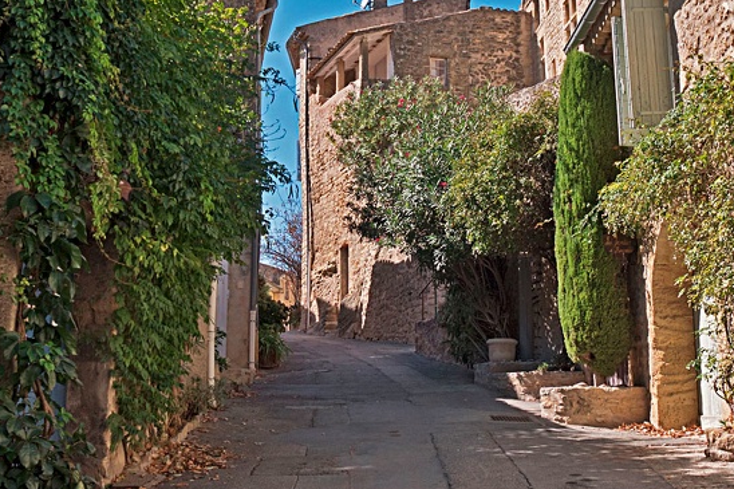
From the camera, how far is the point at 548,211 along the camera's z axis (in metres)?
14.3

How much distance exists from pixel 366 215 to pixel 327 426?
35.2 ft

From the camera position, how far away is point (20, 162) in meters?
6.19

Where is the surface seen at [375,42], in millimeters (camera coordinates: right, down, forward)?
(244, -5642, 28384)

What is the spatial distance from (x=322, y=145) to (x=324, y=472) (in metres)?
25.0

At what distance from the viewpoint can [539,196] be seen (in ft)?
46.9

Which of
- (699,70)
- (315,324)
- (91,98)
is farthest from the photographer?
(315,324)

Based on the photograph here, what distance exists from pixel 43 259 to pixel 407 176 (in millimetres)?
11902

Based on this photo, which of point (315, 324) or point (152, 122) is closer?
point (152, 122)

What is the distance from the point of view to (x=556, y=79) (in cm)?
1871

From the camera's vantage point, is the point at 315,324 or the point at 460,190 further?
the point at 315,324

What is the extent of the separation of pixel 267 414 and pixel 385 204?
7739 mm

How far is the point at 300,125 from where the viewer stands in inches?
1395

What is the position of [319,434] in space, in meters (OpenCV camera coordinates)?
(-0.48, 1.93, 10.71)

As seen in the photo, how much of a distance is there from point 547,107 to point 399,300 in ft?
39.3

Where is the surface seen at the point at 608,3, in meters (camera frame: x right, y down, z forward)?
(2.78, -2.77, 11.56)

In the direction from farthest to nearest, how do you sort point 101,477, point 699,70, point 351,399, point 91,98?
point 351,399 → point 699,70 → point 101,477 → point 91,98

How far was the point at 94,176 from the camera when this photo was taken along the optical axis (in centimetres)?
668

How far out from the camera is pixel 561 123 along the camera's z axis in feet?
40.4

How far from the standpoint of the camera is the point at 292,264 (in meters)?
39.3

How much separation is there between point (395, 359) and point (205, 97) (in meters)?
13.1

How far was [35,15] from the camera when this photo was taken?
6.42 metres
